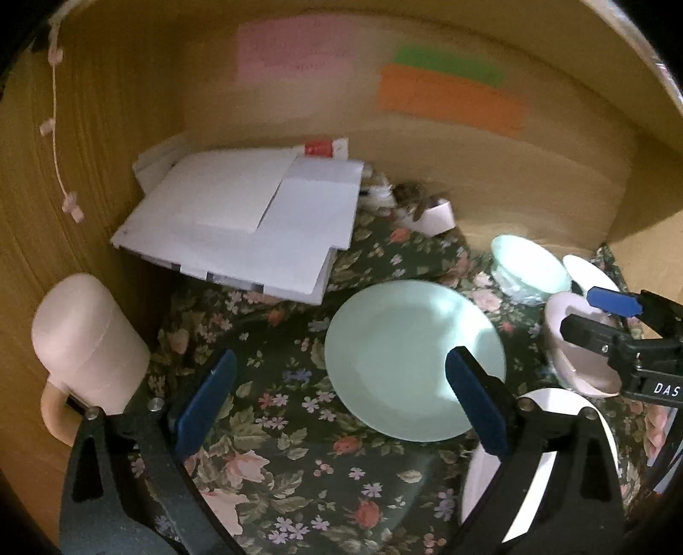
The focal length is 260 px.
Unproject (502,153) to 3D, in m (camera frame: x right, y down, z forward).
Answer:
(0.223, -0.169, 0.284)

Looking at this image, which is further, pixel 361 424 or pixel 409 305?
pixel 409 305

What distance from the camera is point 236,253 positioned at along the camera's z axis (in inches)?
6.37

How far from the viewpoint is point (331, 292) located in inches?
10.96

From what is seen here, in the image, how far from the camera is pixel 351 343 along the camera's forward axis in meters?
0.249

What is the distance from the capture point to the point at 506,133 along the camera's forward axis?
0.867 ft

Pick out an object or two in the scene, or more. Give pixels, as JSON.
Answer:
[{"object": "mug", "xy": [86, 338]}]

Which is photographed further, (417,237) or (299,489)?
(417,237)

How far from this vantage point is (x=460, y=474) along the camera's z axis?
148 mm

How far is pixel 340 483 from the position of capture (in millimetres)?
150

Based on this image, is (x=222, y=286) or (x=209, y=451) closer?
(x=209, y=451)

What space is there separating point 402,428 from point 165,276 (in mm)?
271

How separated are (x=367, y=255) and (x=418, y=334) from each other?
0.102 metres

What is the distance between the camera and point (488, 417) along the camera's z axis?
2.54 inches

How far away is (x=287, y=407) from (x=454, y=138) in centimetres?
35.7

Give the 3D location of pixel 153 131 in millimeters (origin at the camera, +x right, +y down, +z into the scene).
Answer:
(-216, -164, 208)

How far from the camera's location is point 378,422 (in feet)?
0.603

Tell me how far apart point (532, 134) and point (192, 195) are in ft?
1.399
